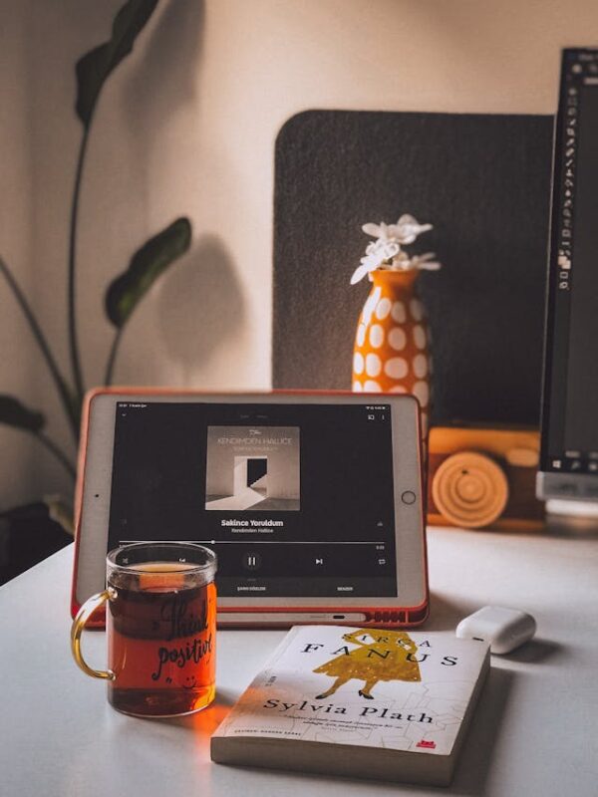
From the camera's viewpoint, the farther of the ipad and the plant leaf @ column 146, row 270 is the plant leaf.
The segment joining the plant leaf @ column 146, row 270 and the orange polka dot vase @ column 394, row 317 has a length of 1 foot.
The real-world distance between the book cover @ column 359, row 703 and the gray felt panel @ column 463, row 236 is approximately 2 feet.
The distance from the camera to the gray felt panel is 5 feet.
